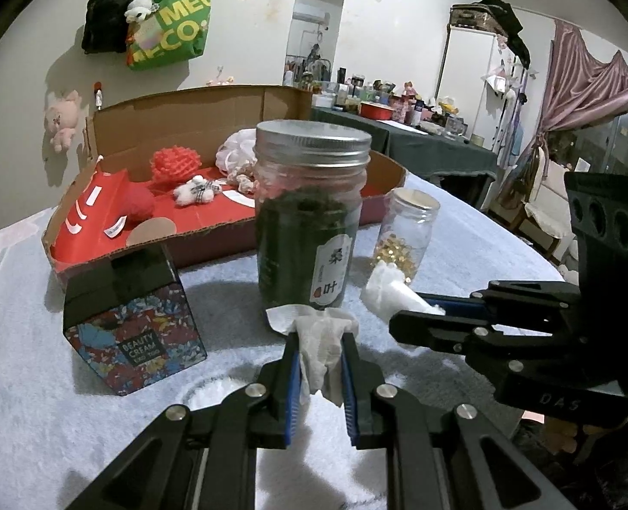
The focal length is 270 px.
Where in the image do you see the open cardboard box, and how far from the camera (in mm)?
(242, 104), 370 mm

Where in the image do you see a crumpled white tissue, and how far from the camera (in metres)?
(321, 354), 0.106 metres

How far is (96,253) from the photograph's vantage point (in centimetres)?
18.0

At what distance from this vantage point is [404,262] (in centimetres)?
20.7

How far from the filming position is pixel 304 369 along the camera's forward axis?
102 mm

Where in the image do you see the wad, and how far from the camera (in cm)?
(387, 293), 13.8 cm

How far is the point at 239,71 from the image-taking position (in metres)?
1.003

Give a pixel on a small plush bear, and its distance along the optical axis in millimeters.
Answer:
(194, 190), 289 millimeters

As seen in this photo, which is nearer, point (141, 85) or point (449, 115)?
point (141, 85)

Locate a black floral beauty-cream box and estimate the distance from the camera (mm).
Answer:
(133,324), 101 mm

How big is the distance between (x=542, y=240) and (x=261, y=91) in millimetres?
2663

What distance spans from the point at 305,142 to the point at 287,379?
3.51 inches

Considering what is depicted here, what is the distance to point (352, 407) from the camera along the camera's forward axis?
0.071 meters

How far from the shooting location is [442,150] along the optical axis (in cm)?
104.5

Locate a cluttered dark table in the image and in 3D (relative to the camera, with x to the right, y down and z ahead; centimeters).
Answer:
(427,143), at (47.1, -47.6, 96.9)

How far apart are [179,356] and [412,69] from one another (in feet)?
6.832

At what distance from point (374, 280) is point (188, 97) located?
384 millimetres

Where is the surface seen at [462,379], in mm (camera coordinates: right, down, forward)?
(104, 85, 148)

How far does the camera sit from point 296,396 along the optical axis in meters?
0.082

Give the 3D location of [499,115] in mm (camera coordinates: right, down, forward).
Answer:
(1461, -1155, 1503)

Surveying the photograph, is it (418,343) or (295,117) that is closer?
(418,343)

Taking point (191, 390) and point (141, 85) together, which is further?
point (141, 85)

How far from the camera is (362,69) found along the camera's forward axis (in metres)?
1.306
